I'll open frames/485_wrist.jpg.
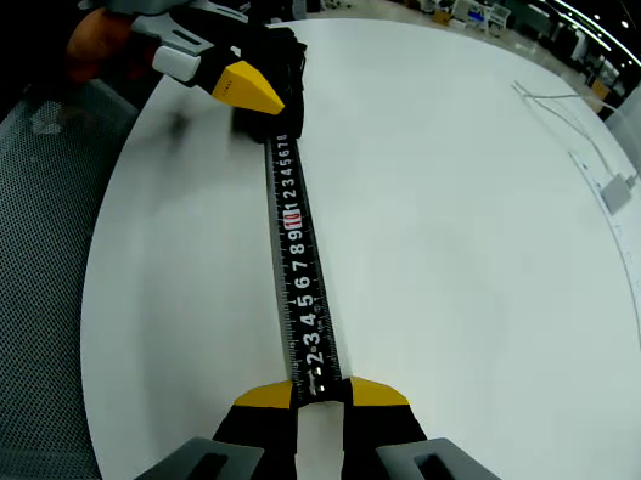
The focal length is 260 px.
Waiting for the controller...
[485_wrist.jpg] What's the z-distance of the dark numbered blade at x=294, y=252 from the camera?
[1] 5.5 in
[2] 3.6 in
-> 1
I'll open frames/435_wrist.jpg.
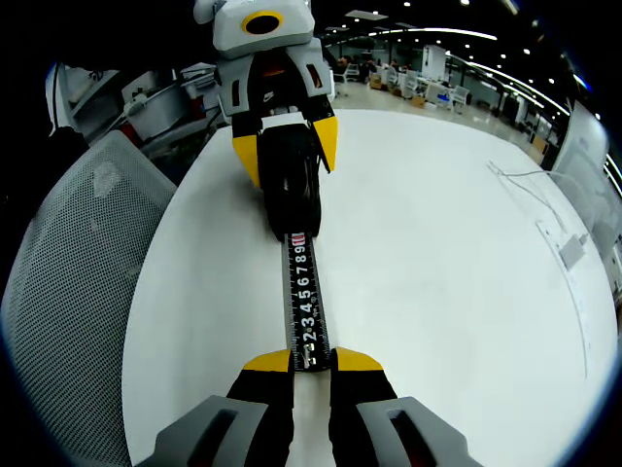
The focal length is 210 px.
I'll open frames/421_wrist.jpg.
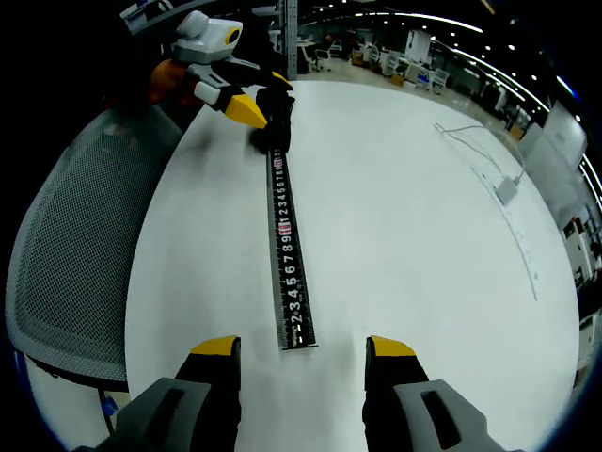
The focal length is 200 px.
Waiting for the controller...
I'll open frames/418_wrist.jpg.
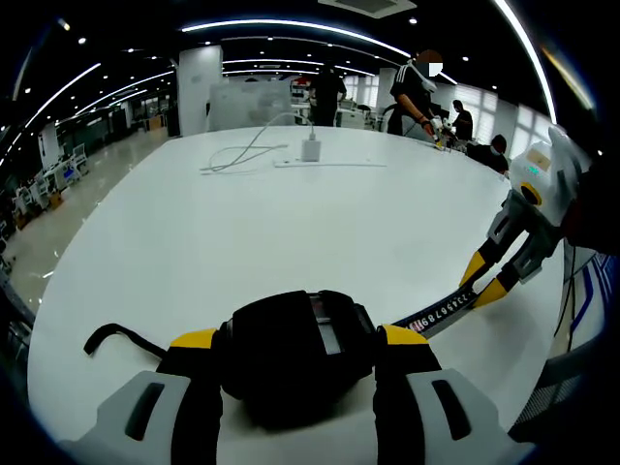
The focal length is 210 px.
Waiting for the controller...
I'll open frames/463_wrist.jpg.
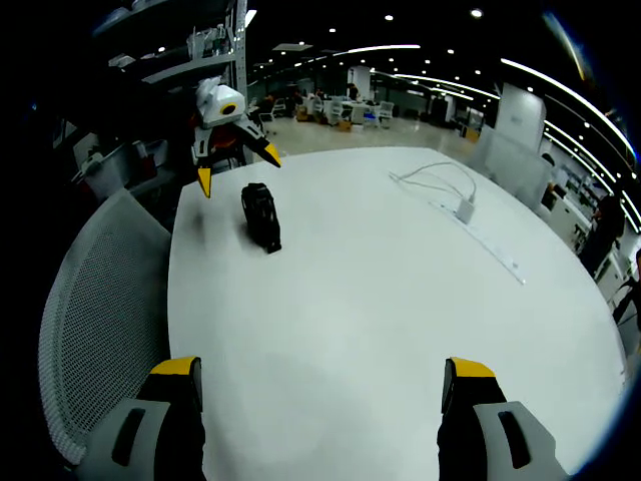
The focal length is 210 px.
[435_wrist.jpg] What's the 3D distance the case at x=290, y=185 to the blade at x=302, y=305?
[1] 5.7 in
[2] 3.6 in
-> 2
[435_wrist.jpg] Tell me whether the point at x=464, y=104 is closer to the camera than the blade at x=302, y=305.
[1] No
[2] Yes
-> 1
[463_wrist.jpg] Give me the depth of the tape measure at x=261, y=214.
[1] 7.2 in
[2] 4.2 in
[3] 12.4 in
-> 3
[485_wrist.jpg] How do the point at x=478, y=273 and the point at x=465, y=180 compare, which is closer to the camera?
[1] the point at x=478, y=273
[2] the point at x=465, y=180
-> 1
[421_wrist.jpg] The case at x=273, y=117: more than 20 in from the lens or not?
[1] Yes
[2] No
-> 2
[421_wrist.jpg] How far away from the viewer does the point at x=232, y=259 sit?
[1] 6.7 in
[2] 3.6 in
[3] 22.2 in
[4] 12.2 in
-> 1
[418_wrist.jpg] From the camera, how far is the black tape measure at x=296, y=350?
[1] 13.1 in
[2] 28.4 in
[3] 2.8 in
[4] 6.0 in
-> 3
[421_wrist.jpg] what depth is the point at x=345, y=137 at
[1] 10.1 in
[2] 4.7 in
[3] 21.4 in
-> 1
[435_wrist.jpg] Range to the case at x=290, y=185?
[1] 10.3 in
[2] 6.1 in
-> 2
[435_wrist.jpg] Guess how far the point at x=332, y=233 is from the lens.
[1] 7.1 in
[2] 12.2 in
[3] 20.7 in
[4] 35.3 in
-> 1
